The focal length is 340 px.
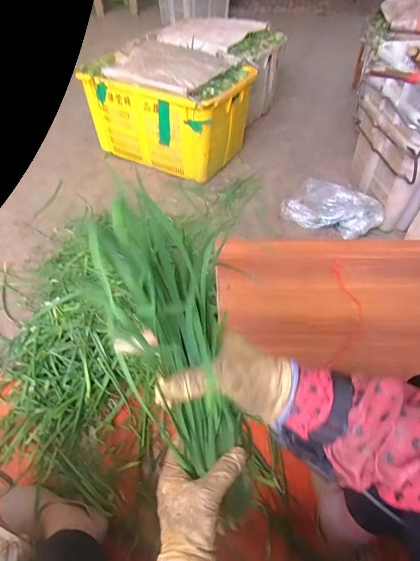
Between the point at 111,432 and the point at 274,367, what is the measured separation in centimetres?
62.7

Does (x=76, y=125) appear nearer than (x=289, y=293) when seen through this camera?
No

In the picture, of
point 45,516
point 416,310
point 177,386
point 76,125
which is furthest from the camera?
point 76,125

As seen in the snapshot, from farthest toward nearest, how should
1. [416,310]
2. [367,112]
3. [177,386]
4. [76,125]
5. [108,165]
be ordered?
[76,125] → [108,165] → [367,112] → [416,310] → [177,386]

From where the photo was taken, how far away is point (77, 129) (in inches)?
84.15

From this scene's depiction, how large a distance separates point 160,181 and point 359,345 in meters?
1.215

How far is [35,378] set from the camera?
2.704ft

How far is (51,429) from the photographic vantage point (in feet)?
2.580

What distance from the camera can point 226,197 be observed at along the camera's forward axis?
150.7 centimetres

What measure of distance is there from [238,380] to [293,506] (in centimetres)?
59.7

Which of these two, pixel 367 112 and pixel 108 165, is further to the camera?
pixel 108 165

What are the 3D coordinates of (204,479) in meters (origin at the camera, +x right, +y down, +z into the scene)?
(-0.005, 0.195, 0.339)

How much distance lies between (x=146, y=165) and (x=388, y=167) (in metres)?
1.083

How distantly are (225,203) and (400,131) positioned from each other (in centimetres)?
68.5

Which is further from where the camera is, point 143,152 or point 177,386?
point 143,152

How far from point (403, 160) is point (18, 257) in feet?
4.570

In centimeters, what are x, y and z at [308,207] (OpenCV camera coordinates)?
(38.3, -28.2, 134.2)

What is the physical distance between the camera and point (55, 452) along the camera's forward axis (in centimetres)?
74.8

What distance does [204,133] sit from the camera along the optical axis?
1.410 metres

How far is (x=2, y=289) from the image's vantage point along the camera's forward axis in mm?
1125

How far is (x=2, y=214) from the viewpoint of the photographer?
147.2 cm

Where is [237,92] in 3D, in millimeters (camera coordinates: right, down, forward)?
(122, -816, 1499)

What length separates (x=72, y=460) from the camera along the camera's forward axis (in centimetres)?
73.6
